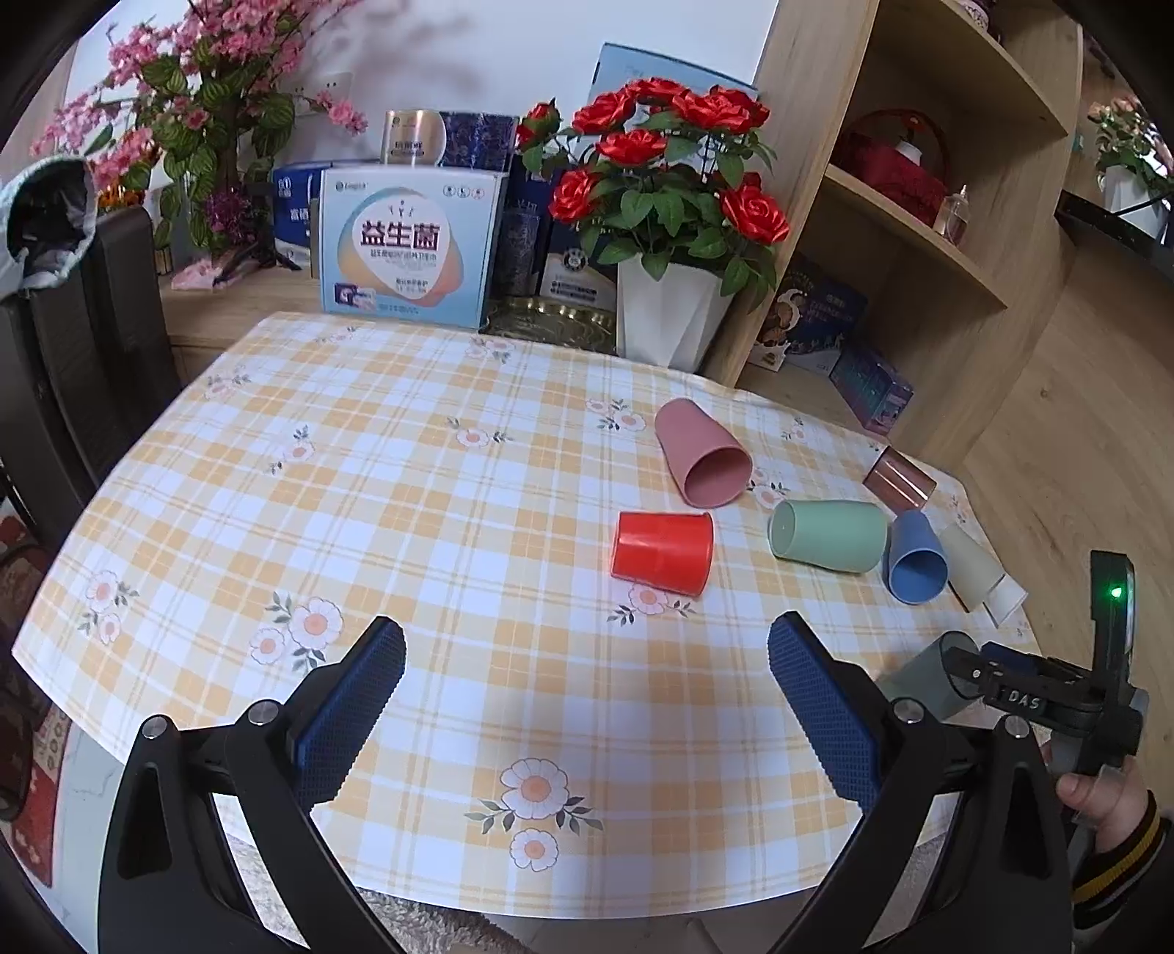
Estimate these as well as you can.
> If you ran np.fliplr on the photo, which side would the blue cup at (915, 568) appear on, left or right?
left
> Wedging a spacer between the red cup at (666, 551) and the blue cup at (915, 568), should it be placed just right or left of the red cup at (666, 551) in the image?
right
